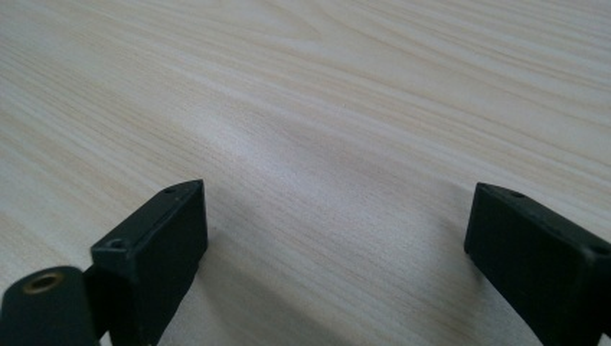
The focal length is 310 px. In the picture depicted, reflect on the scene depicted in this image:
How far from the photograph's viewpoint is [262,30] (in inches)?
6.02

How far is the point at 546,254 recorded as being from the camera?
62 mm

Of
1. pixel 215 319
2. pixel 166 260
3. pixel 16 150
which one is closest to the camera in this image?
pixel 166 260

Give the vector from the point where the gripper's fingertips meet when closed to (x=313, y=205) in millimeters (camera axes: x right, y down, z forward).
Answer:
(-6, 5, -1)

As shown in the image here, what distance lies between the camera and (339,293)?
0.097 metres

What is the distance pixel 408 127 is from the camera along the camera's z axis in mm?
127

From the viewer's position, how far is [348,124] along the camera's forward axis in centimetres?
12.7

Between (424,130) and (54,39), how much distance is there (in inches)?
6.99

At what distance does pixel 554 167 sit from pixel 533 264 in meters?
0.074

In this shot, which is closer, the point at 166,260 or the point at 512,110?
the point at 166,260

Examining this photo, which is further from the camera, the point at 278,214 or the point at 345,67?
the point at 345,67

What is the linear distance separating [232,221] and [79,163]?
0.213ft

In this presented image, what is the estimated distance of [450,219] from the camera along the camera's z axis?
109 millimetres

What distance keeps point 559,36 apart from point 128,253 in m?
0.199

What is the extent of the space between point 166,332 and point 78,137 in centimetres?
8.5

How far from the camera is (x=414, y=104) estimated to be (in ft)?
0.434

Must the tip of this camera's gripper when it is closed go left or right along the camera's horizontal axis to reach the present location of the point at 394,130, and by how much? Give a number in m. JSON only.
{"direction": "right", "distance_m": 0.027}

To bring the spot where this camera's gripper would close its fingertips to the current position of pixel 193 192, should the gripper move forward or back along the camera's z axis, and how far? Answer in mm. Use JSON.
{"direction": "back", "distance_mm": 35}

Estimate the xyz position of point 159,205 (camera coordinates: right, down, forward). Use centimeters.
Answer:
(-3.3, 0.7, 7.1)

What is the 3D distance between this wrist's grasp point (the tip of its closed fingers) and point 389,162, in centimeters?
2.7

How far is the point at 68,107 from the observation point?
131mm

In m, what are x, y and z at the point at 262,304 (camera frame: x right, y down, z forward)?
(-0.013, 0.041, 0.096)

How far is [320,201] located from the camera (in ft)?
0.367

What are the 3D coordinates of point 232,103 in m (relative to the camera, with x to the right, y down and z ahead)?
(-0.030, -0.029, 0.132)

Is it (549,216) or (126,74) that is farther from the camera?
(126,74)

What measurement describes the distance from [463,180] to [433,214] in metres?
0.019

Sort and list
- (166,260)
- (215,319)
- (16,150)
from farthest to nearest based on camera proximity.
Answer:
(16,150) → (215,319) → (166,260)
